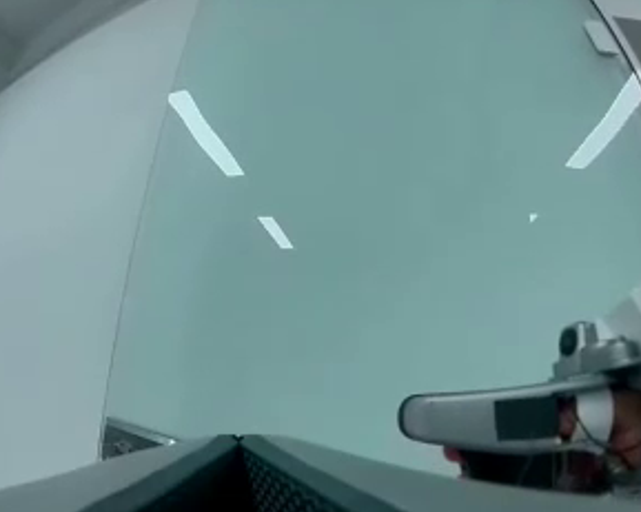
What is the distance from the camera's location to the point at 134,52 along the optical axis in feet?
2.852

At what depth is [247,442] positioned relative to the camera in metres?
0.096

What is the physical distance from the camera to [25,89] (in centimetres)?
110.0

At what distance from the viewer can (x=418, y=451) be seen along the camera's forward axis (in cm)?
39.9

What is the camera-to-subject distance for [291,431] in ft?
1.423
